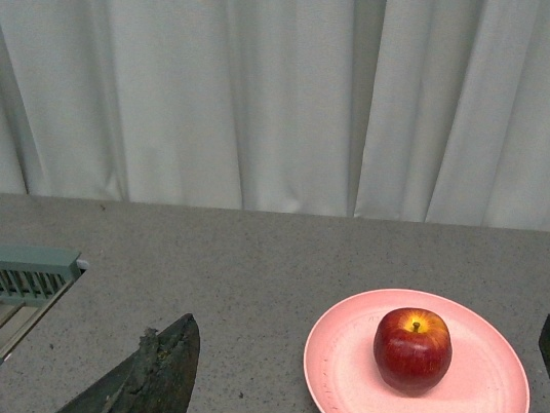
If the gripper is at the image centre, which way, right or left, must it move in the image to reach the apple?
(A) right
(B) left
A
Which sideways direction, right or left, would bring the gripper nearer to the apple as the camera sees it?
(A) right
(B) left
A
